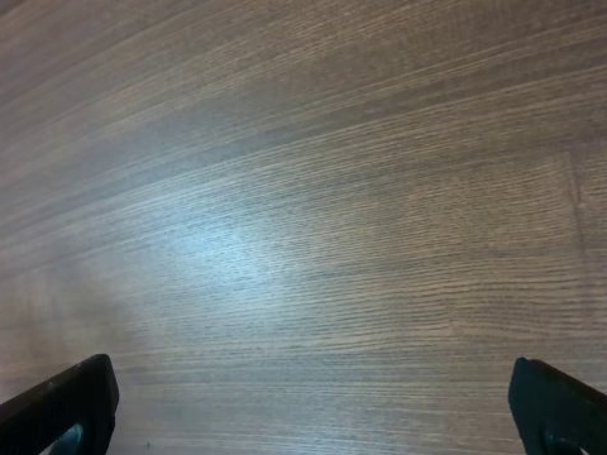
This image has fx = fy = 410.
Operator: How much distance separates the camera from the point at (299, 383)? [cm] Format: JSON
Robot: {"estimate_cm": 29.0}
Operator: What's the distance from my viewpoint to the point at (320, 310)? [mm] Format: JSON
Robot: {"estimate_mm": 284}
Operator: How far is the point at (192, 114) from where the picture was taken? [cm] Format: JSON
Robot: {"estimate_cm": 33.5}
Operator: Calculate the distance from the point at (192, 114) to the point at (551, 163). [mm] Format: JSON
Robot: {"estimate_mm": 261}
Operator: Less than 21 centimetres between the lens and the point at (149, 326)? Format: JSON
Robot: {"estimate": false}
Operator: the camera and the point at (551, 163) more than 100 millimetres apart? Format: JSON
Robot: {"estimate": true}
